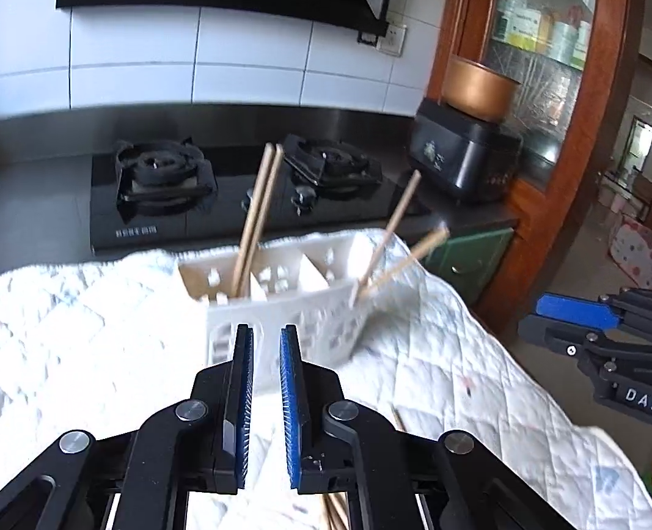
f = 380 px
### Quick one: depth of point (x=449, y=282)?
About 1.026 m from the camera.

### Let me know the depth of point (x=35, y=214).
0.552 m.

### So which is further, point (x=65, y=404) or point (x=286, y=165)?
Point (x=286, y=165) is deeper.

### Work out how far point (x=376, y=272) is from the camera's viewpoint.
Looks like 0.612 m.

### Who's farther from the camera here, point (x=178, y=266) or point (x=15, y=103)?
That would be point (x=15, y=103).

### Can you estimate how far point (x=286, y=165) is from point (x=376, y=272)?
Best guess: 0.468 m.

